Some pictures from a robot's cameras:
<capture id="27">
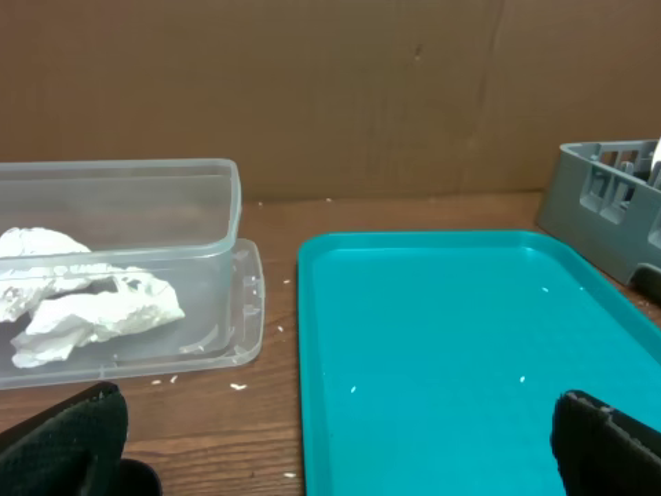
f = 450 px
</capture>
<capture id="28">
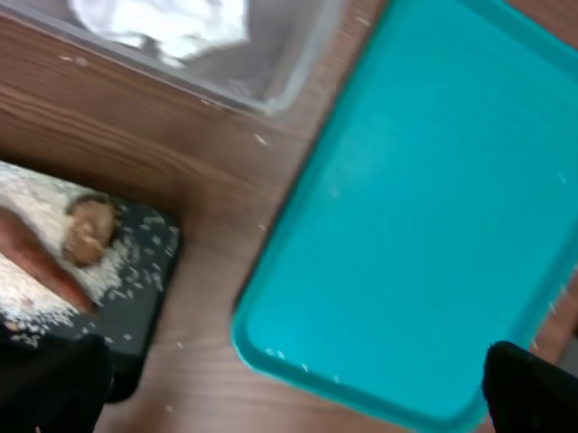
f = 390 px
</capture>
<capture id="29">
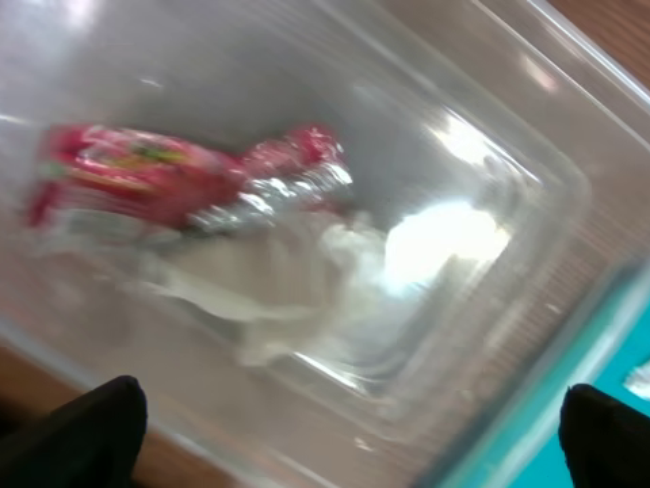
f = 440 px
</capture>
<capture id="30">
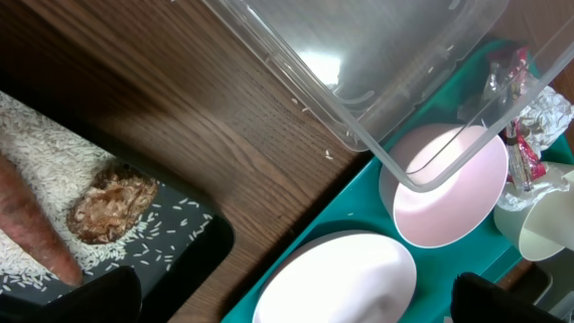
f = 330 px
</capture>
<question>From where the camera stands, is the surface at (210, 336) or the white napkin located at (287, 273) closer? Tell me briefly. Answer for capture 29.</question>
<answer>The white napkin located at (287, 273), it seems.</answer>
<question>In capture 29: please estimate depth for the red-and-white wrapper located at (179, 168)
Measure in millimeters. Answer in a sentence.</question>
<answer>I'd estimate 205 millimeters.</answer>
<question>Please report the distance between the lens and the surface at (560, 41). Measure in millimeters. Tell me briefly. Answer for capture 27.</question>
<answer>Around 575 millimeters.</answer>
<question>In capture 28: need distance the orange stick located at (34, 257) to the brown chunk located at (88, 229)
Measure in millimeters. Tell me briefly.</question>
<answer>roughly 54 millimeters</answer>
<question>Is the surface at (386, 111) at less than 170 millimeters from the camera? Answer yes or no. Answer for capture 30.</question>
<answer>no</answer>
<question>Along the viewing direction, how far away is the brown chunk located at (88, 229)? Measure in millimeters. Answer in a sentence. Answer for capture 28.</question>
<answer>It's 332 millimeters away.</answer>
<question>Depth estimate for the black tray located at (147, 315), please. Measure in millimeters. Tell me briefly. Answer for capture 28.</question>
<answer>Roughly 378 millimeters.</answer>
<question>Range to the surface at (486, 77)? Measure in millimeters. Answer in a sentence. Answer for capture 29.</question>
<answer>The depth is 239 millimeters.</answer>
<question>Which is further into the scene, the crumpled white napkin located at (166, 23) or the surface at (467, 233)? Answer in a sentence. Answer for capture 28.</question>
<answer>The surface at (467, 233) is the farther one.</answer>
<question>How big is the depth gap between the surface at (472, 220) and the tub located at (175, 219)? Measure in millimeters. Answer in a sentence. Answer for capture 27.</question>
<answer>The surface at (472, 220) is 131 millimeters farther back.</answer>
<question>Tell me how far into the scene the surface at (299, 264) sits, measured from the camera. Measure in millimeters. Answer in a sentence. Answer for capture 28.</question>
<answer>Its depth is about 384 millimeters.</answer>
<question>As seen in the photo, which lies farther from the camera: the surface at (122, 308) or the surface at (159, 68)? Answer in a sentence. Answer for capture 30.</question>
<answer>My answer is the surface at (159, 68).</answer>
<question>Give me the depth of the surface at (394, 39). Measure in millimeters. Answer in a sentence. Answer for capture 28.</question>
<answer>The depth is 352 millimeters.</answer>
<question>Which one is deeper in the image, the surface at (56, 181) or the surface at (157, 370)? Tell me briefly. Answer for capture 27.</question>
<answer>the surface at (56, 181)</answer>
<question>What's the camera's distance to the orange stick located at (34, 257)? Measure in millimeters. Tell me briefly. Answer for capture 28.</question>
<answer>About 335 millimeters.</answer>
